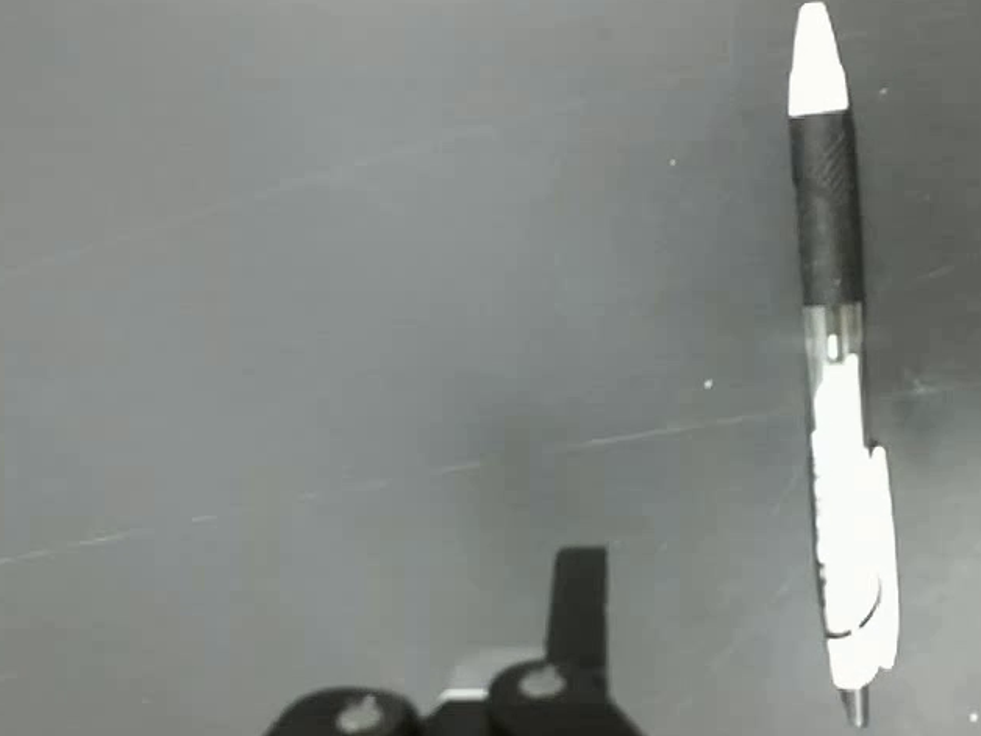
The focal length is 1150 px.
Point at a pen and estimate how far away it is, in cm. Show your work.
Pixel: (850, 460)
Endpoints: (819, 3), (865, 722)
Size in the image = sqrt((865 - 819)**2 + (722 - 3)**2) = 720 px
Actual size ~ 14.3 cm
Distance from the camera = focal length * actual size / size in the image = 1150 * 14.3 / 720 = 22.8 cm
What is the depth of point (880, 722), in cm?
24.2
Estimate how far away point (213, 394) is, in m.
0.25
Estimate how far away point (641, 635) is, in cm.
24.5
